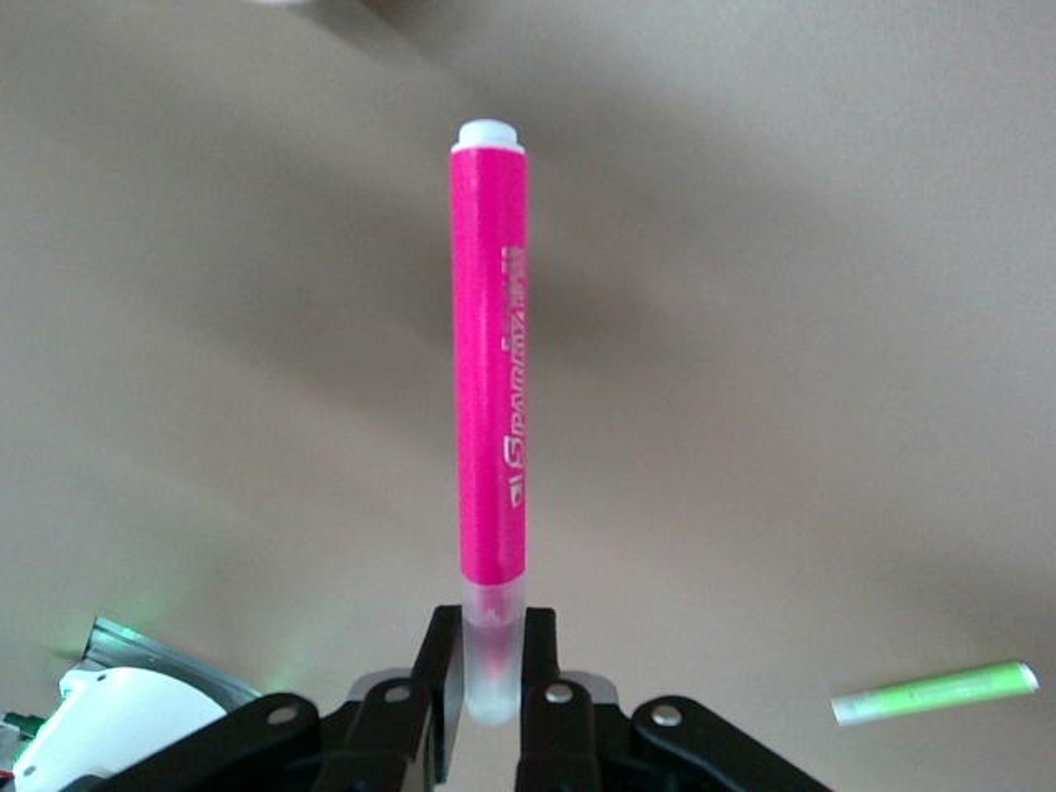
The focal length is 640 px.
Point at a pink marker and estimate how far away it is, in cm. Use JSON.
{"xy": [489, 164], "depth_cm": 11.2}
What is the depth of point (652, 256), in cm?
31.7
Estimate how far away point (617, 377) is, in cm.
35.7
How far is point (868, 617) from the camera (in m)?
0.428
